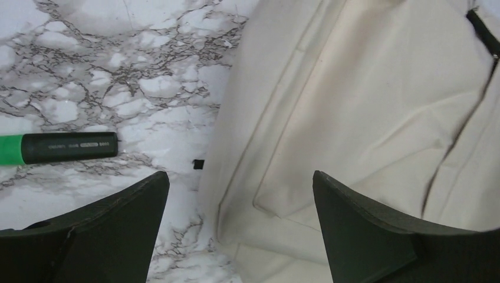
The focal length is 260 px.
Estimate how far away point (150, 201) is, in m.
0.121
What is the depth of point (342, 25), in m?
0.201
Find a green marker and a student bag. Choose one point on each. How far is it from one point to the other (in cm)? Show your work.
Green marker: pixel (59, 147), depth: about 22.5 cm
Student bag: pixel (354, 88), depth: about 20.5 cm
Gap across the image: about 25.8 cm
Depth gap = 22.5 - 20.5 = 2.0 cm
Distance = sqrt(gap across the image^2 + depth gap^2) = sqrt(25.8^2 + 2.0^2) = 25.9 cm
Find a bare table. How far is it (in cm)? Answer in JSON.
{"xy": [88, 59], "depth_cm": 24.5}
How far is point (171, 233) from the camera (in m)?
0.253
